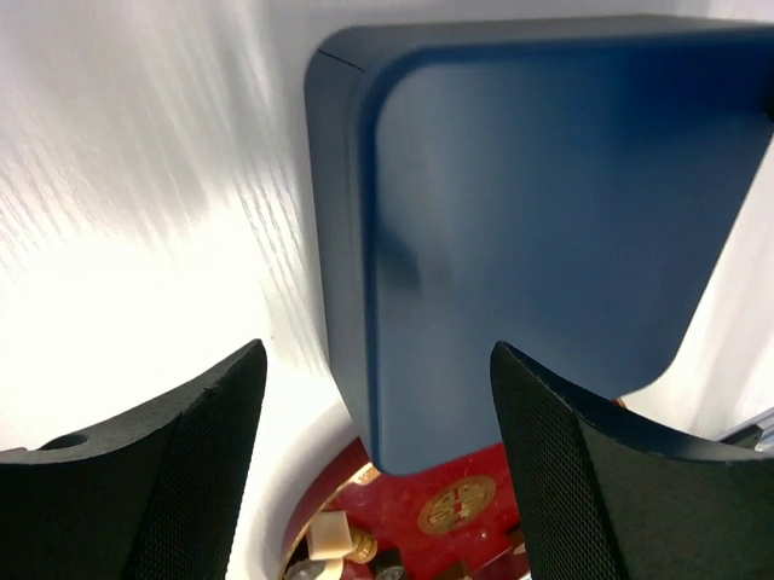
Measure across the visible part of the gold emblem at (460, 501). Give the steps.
True size ≈ 6.9 cm
Edge pixels: (421, 528), (492, 481)
Apparent size = √((492 − 421)² + (528 − 481)²) = 85 px
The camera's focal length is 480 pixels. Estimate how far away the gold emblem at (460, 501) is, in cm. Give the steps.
Distance = focal length × true size ÷ apparent size = 480 × 6.9 ÷ 85 = 39.0 cm
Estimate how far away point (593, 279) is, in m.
0.20
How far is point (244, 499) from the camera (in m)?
0.28
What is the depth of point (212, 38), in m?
0.16
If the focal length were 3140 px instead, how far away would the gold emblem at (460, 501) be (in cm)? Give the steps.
Distance = focal length × true size ÷ apparent size = 3140 × 6.9 ÷ 85 = 254.9 cm
